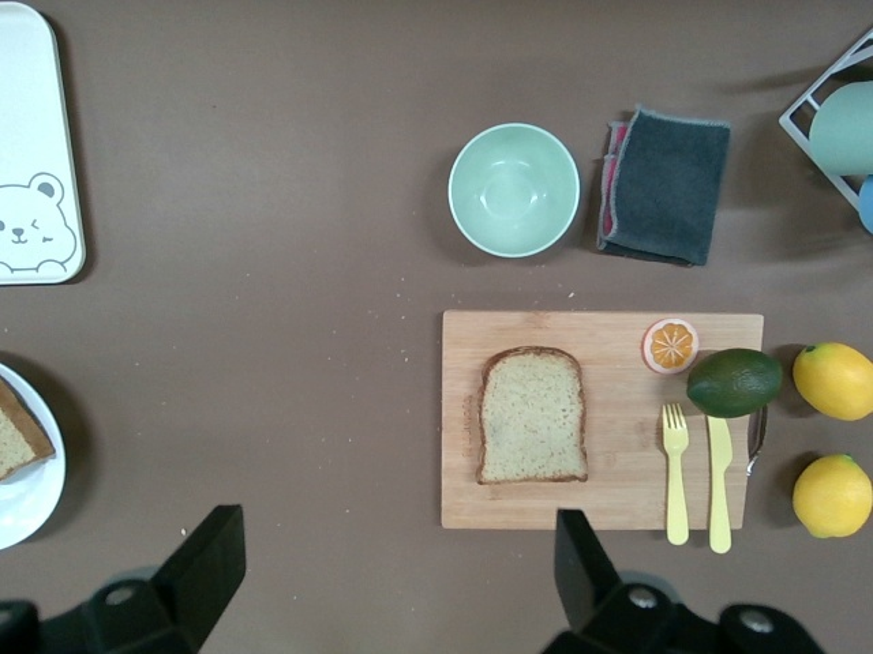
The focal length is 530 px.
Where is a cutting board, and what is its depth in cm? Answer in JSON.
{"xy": [622, 496], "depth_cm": 56.6}
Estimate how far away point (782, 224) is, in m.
0.53
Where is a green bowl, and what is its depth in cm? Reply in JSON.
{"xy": [513, 180], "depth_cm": 51.2}
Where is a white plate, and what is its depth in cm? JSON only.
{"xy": [32, 491], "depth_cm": 55.8}
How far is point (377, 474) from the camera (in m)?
0.58
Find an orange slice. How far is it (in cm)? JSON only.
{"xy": [671, 341], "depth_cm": 53.3}
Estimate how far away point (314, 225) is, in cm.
53.8
